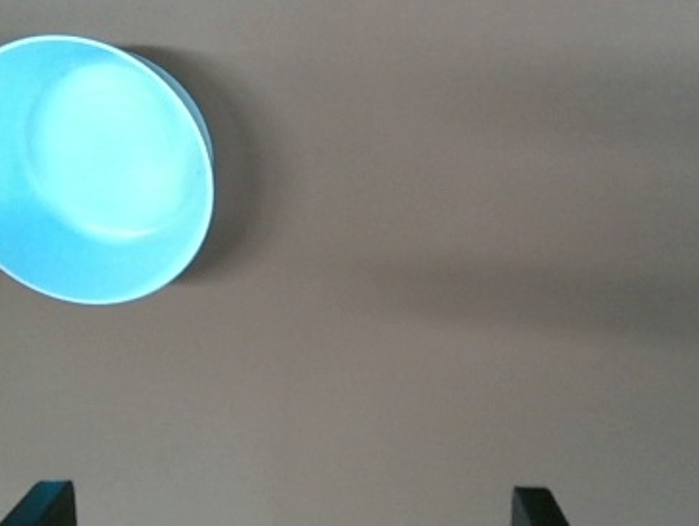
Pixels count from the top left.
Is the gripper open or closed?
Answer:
The gripper is open.
Tell me how far into the scene the blue bowl located at (76, 170) sits, measured from the camera. Use millimetres. Use a full sentence.
Answer:
From the lens, the blue bowl located at (76, 170) is about 358 mm away.
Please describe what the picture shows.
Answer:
The picture shows a round, light blue container, resembling a bowl or cup, on a plain greyish-brown surface, with two dark gripper fingertips at the bottom edge.
Tell me if pixel (191, 519) is beyond 300 mm from the camera.
Answer:
yes
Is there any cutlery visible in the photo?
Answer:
No, there is none.
